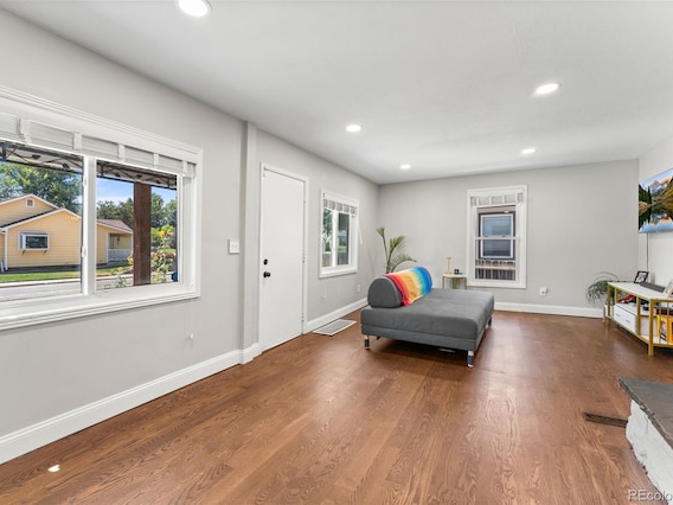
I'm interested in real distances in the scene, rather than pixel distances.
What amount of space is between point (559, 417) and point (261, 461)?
2.01 metres

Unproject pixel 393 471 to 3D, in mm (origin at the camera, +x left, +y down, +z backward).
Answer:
(-300, 1154, -1709)

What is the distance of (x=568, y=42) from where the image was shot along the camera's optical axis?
206 centimetres

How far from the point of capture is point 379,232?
251 inches

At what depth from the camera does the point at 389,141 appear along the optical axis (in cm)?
401

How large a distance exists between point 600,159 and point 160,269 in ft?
20.0

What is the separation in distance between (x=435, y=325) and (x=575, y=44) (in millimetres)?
2437

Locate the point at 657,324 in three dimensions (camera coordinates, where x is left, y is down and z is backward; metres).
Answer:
(-3.44, 0.77, -3.58)

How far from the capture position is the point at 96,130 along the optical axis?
209cm

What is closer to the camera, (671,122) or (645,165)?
(671,122)

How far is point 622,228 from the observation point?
16.7 ft

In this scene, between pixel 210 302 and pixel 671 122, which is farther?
pixel 671 122

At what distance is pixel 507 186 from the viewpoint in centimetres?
571

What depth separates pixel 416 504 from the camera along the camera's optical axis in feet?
4.86

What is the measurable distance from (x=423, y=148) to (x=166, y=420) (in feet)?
13.3

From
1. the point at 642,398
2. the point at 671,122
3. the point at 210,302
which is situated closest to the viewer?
the point at 642,398

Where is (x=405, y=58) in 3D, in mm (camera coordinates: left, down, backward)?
(-471, -1330, -2223)

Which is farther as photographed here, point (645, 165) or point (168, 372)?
point (645, 165)

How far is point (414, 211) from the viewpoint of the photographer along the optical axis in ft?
21.1

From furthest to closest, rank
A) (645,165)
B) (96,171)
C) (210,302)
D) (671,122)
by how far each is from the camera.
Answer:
(645,165) → (671,122) → (210,302) → (96,171)

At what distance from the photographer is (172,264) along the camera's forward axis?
2742 millimetres

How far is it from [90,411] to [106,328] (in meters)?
0.53

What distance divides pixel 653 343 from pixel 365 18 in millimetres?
4260
